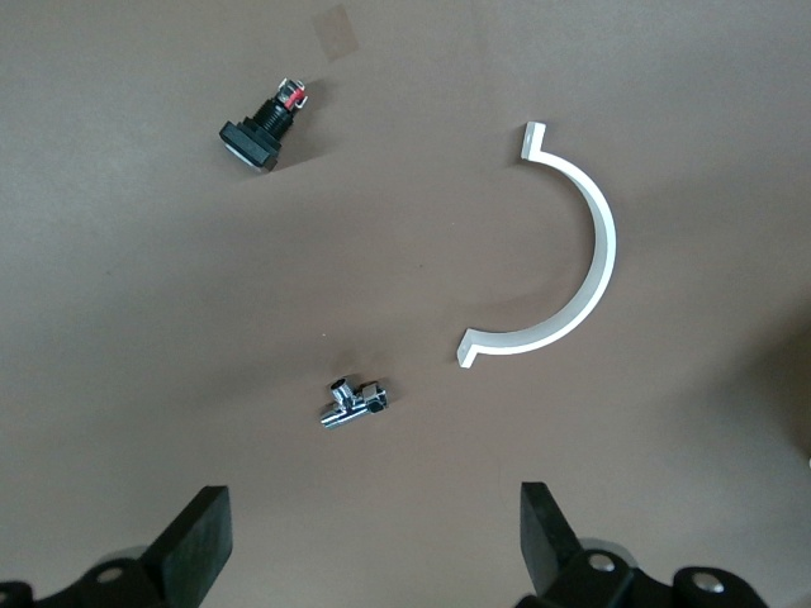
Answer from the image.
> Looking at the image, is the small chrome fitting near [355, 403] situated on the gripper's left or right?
Left
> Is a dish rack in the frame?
No
